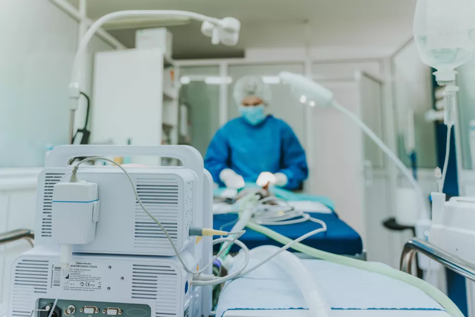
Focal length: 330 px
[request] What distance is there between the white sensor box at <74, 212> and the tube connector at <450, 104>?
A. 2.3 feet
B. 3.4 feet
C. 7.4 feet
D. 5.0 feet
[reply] A
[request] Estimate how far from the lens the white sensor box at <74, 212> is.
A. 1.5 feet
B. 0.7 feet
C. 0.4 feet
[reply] A
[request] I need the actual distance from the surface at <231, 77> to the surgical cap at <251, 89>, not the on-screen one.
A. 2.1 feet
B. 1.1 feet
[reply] A
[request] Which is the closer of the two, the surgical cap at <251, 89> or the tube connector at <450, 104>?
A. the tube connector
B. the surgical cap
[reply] A
